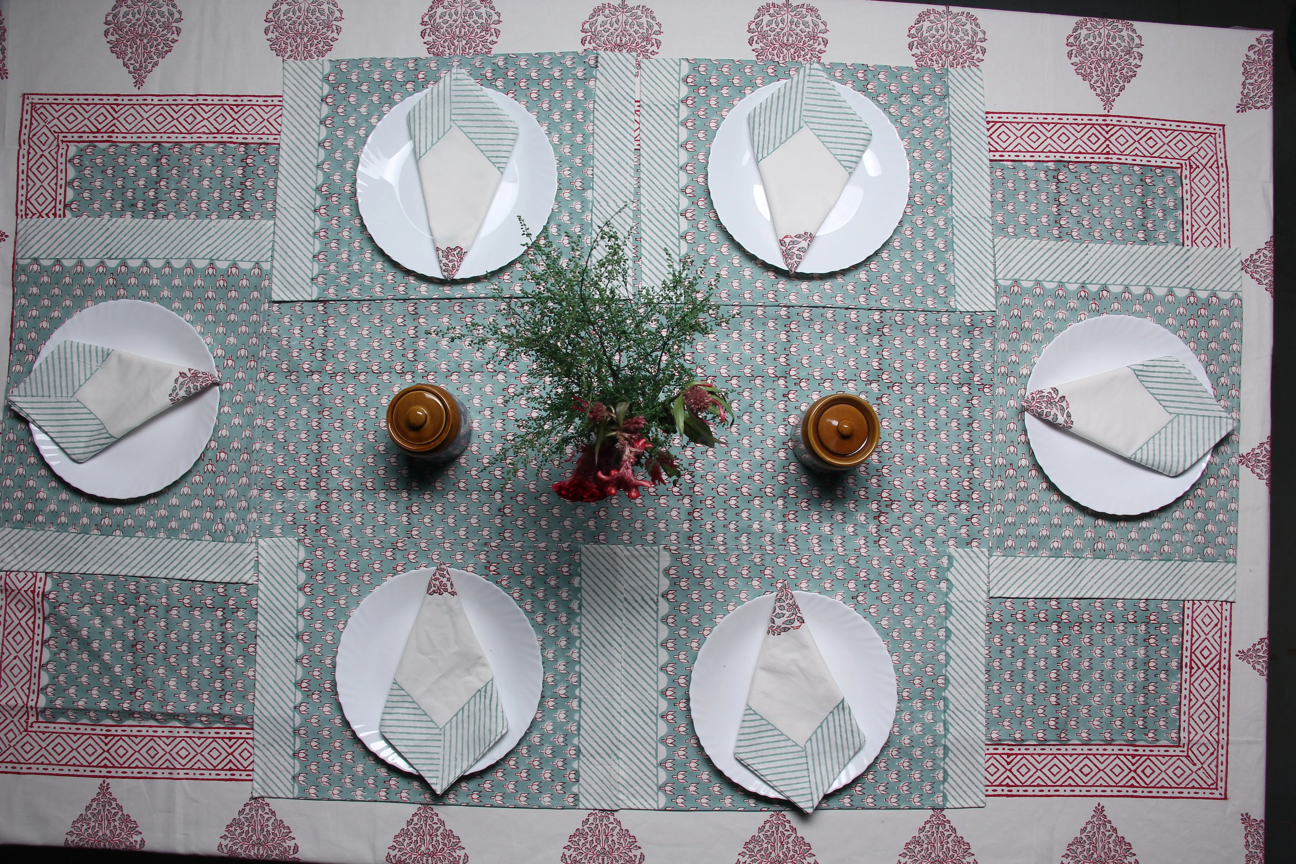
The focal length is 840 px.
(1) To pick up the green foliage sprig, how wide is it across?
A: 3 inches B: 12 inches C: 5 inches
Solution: B
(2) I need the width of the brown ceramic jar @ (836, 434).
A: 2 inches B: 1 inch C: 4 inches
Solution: C
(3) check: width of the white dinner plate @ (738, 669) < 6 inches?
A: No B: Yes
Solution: A
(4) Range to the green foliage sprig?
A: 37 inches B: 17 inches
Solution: A
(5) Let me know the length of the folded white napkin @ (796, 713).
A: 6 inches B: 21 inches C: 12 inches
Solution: C
